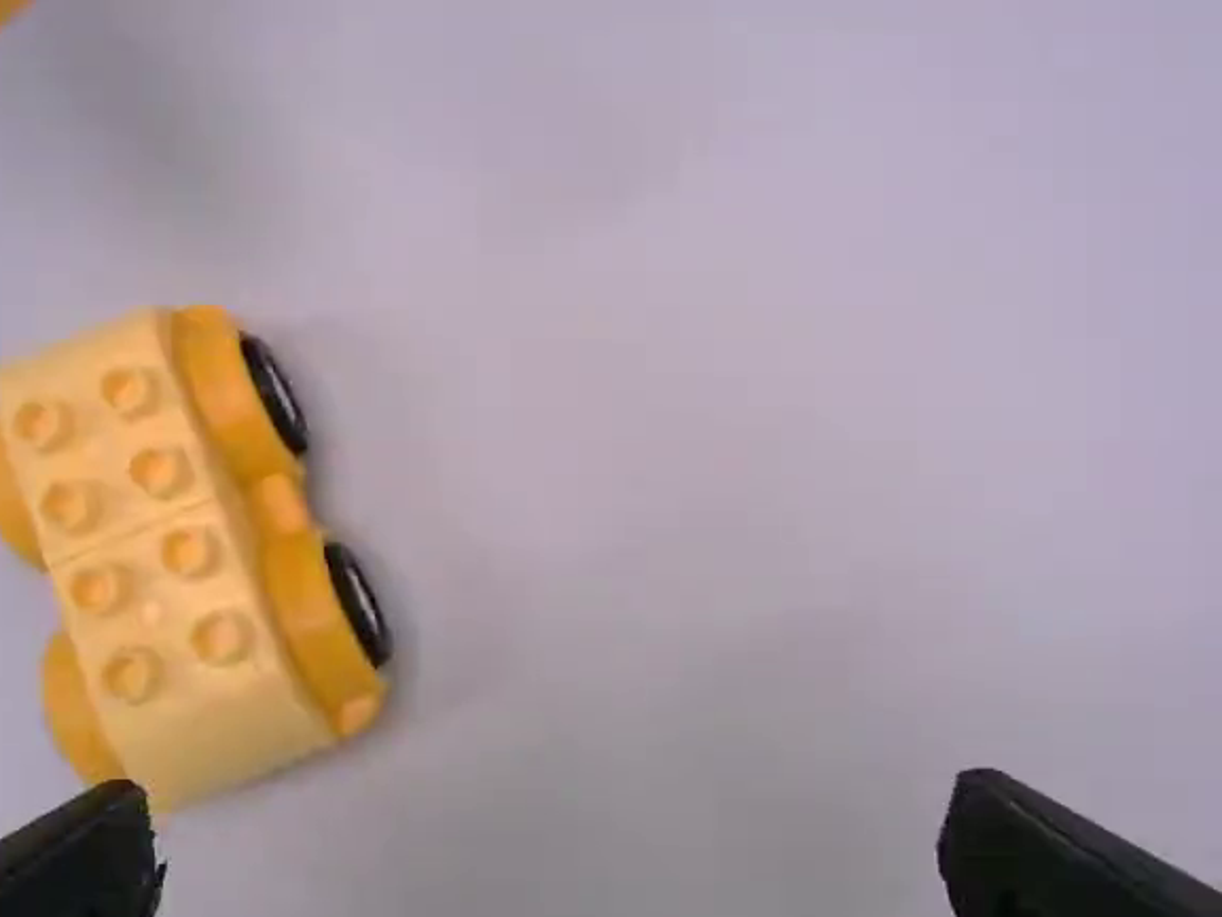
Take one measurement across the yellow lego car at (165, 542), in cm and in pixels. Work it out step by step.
Physical span ≈ 9.0 cm
Edges: (83, 333), (257, 776)
Span in pixels = √((257 - 83)² + (776 - 333)²) = 476 px
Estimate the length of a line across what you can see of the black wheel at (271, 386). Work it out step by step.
Physical span ≈ 2.6 cm
Edges: (246, 335), (304, 451)
Span in pixels = √((304 - 246)² + (451 - 335)²) = 130 px
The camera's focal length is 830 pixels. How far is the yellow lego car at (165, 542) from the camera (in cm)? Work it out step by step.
Depth = focal length · physical span / span in pixels = 830 · 9.0 / 476 = 15.7 cm
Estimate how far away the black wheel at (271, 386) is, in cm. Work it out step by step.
Depth = focal length · physical span / span in pixels = 830 · 2.6 / 130 = 16.6 cm
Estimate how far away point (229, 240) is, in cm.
20.0
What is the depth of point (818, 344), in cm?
19.9
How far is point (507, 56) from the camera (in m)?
0.21
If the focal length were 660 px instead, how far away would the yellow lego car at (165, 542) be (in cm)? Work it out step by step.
Depth = focal length · physical span / span in pixels = 660 · 9.0 / 476 = 12.5 cm
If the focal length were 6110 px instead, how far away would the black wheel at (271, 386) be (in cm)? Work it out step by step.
Depth = focal length · physical span / span in pixels = 6110 · 2.6 / 130 = 122.2 cm
